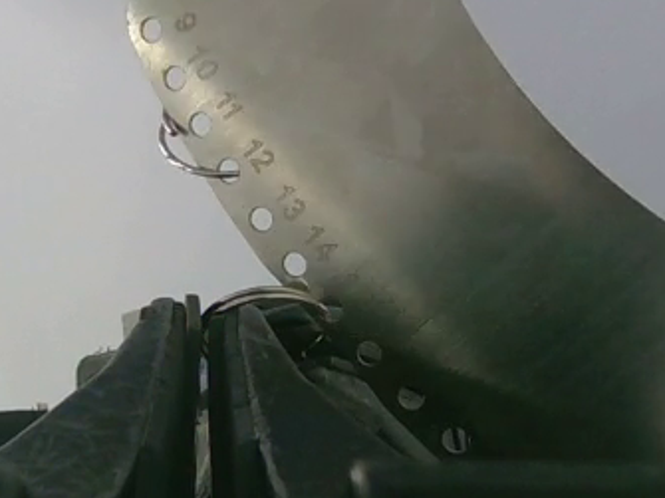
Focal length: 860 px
Input: Is it the point at (586, 147) or the point at (473, 80) that's closer to the camera?
Output: The point at (473, 80)
Input: Please compare the point at (189, 110) and the point at (270, 463) and say which is nearer to the camera.
Output: The point at (270, 463)
Input: Give me the depth of the point at (618, 417).
Output: Around 15.7 cm
Input: how far apart the point at (660, 310) and the point at (473, 80)
Output: Around 5.0 cm
Input: how far is it the point at (586, 147) to the point at (390, 360)
Output: Around 50.4 cm
Input: The point at (660, 310) is less than 30 cm from camera, true? Answer yes or no.
Output: Yes
Input: Find the depth of the point at (390, 360).
Output: Around 15.6 cm
Input: how far is it the point at (189, 110) to the point at (270, 463)
Output: Around 7.9 cm
